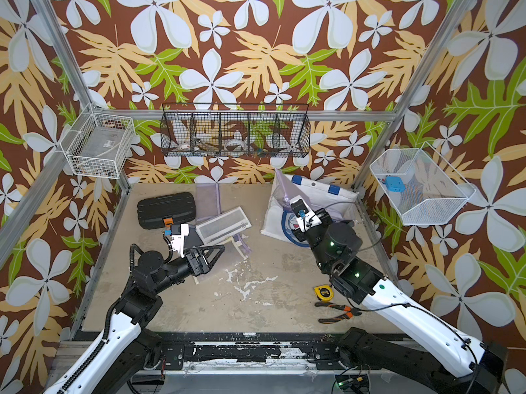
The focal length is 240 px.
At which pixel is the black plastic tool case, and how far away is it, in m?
(169, 210), 1.071 m
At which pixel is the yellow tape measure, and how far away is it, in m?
(321, 295), 0.854 m
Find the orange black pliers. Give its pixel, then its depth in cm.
(348, 312), 84.2 cm
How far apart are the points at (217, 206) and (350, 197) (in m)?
0.560
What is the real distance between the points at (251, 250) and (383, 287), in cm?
55.1
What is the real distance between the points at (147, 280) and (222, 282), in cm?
43.8
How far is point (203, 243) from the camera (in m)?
0.989
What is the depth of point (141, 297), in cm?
56.0
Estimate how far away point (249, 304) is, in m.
0.866
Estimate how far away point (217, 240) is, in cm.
100.5
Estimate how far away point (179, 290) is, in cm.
89.6
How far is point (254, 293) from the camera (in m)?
0.890
